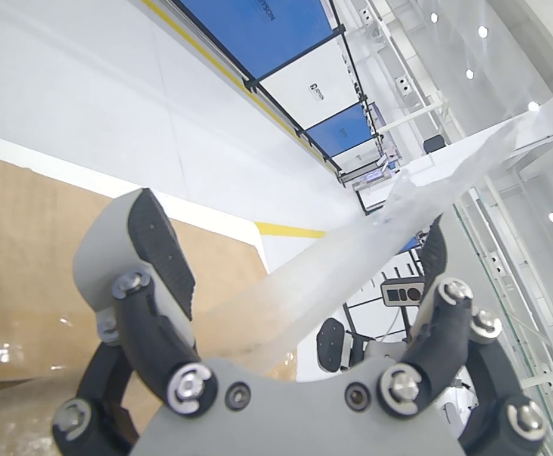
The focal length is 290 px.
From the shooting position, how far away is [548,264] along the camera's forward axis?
5431mm

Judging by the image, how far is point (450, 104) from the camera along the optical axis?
5.82m

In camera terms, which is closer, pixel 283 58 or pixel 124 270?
pixel 124 270

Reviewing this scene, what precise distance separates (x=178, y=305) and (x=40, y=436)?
0.374 ft

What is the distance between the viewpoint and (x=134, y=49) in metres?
1.50

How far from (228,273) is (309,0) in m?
2.61

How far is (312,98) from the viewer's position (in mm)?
3266

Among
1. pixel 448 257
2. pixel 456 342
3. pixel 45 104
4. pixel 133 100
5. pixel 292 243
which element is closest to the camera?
pixel 456 342

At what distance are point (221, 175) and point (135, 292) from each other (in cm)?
185.9

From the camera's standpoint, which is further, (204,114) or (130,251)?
(204,114)

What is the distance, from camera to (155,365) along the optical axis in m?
0.07

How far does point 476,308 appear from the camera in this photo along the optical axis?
8.0cm

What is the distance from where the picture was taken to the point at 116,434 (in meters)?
0.07

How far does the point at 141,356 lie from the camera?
7.3cm

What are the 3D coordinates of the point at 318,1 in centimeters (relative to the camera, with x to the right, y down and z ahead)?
(33.8, -186.5, 210.5)

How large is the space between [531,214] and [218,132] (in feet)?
22.70

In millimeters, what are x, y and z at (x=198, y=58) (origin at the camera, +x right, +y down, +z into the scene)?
(-608, -1302, 2086)

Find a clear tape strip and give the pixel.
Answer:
(362, 251)
